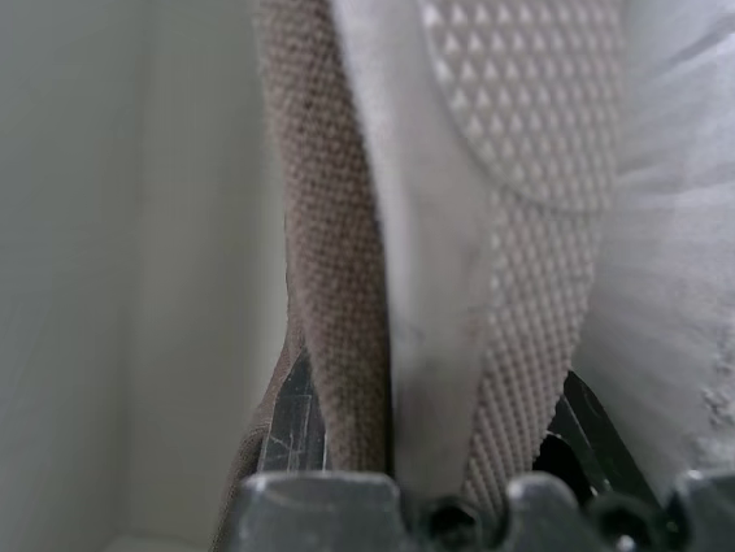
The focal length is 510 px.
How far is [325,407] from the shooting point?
6.2cm

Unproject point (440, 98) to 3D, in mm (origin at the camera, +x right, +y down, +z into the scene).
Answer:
(7, -17, 49)

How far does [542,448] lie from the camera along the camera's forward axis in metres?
0.07

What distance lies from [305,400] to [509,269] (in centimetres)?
3.3

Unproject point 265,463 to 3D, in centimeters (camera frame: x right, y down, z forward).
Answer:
(-1.2, 2.2, 6.0)

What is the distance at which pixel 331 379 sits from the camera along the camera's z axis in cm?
6.0

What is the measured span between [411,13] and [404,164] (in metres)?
0.01

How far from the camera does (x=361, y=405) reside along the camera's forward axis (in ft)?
0.20

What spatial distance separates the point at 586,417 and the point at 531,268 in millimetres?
28

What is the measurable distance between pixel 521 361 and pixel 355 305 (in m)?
0.02

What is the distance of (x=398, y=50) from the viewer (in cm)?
4.8

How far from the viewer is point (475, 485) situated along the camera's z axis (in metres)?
0.06

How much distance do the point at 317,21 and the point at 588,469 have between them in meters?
0.06

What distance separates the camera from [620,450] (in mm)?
66

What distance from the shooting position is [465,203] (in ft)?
0.17

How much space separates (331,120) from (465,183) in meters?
0.02

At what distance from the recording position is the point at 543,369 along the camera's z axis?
0.192ft

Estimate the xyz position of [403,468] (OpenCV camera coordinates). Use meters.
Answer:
(0.004, 0.023, 0.060)
